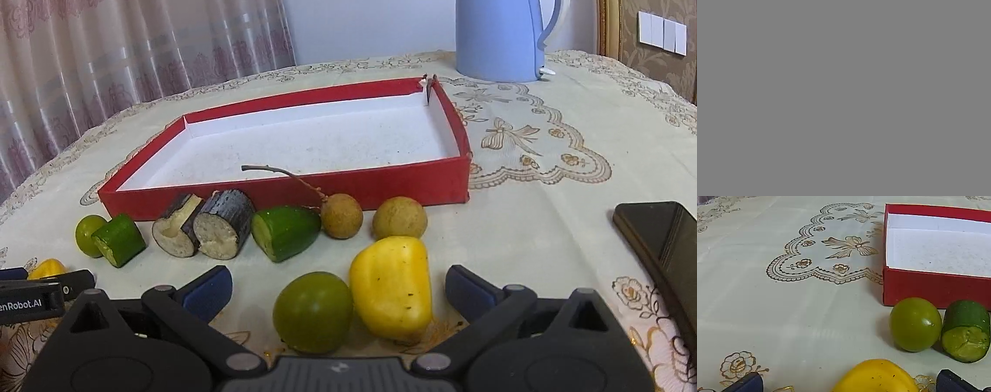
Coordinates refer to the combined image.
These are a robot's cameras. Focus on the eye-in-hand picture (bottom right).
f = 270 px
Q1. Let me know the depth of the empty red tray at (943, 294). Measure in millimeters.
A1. Its depth is about 201 mm.

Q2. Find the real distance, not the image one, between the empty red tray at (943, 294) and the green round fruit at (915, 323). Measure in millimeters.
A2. About 56 mm apart.

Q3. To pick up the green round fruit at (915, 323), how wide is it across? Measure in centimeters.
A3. I'd say 3.4 cm.

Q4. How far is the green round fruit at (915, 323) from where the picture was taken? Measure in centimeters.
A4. Somewhere near 15.9 cm.

